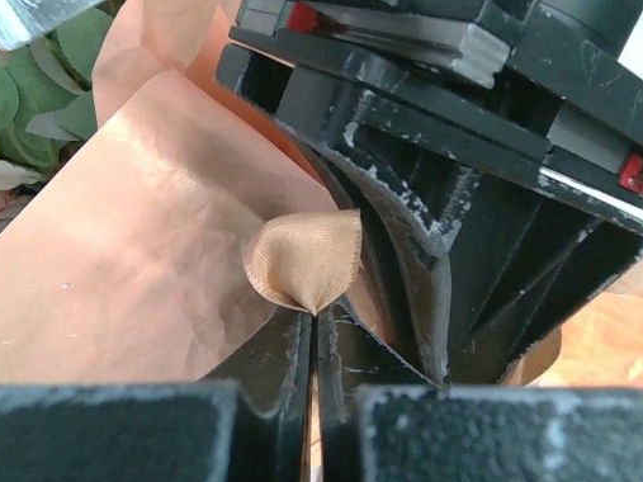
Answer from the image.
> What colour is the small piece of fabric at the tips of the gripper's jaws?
The small piece of fabric is tan.
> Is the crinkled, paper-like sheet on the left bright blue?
No, the crinkled sheet on the left is a pale peach-pink.
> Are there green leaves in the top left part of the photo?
Yes, there are green leaves in the top left part of the photo.
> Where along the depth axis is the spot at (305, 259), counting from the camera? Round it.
0.11 meters.
